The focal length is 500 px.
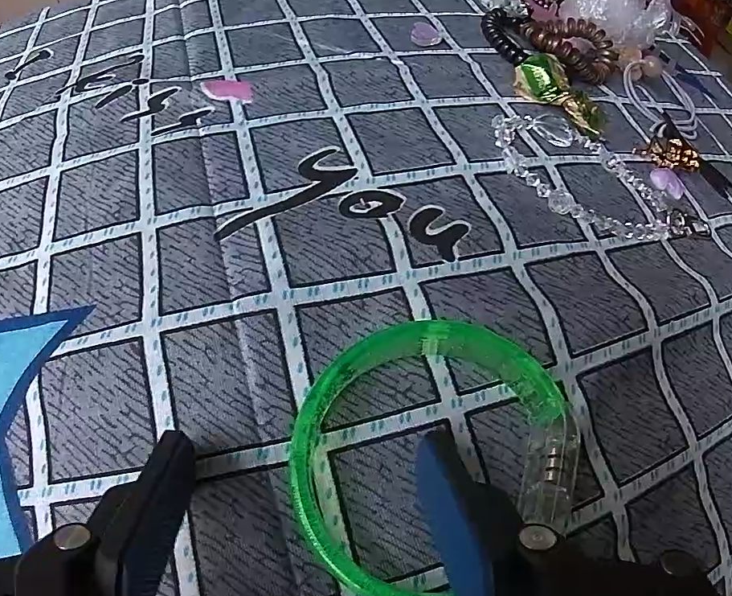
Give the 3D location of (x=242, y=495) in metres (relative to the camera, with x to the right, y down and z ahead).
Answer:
(-0.030, 0.050, 0.115)

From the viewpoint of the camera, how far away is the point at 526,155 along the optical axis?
192 millimetres

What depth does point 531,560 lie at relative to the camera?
7.1cm

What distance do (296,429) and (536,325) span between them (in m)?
0.081

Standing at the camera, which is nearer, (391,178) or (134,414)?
(134,414)

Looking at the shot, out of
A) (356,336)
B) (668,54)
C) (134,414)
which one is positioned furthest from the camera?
(668,54)

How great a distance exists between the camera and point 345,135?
18.6 cm

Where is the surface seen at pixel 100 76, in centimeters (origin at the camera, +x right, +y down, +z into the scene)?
(-12.6, -11.1, 19.9)

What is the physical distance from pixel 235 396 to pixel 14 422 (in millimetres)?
69

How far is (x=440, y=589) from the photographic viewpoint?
0.108 metres

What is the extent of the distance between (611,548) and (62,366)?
16.8 cm

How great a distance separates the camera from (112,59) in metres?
0.207

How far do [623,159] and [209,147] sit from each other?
181mm

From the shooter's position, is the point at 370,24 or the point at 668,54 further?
the point at 668,54

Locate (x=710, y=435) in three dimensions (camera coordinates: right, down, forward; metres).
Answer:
(0.121, 0.045, 0.137)

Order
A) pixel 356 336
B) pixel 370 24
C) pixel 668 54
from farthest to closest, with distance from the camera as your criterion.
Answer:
pixel 668 54 → pixel 370 24 → pixel 356 336

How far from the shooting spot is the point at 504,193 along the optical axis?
0.587 ft

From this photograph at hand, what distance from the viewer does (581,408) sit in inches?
5.42

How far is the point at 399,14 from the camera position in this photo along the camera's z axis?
248 millimetres

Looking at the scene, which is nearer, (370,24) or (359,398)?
(359,398)

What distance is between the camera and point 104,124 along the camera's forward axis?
7.10 inches

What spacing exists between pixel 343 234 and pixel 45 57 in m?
0.209

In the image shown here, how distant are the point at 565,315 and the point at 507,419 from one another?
43 millimetres
